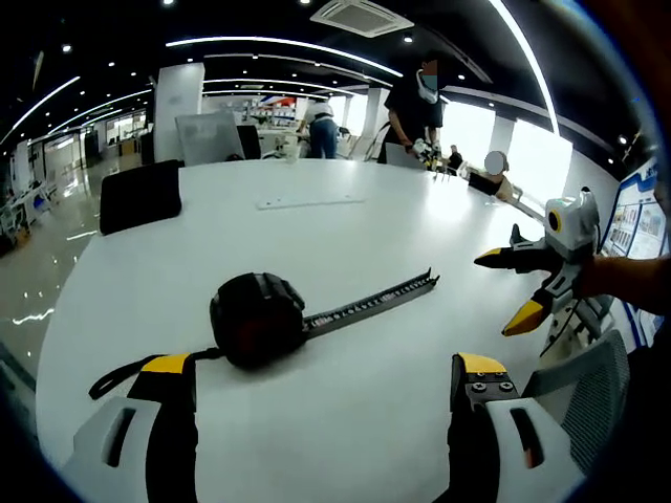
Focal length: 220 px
(1) how far between the point at x=484, y=106 and the point at x=394, y=246
I need it in centimeters.
Solution: 594
(2) how far between the point at x=256, y=379 and the point at x=333, y=66
I need it in centimeters.
Solution: 577
(3) how far between the point at x=285, y=267 and the point at x=473, y=105
I need it in centimeters.
Solution: 625
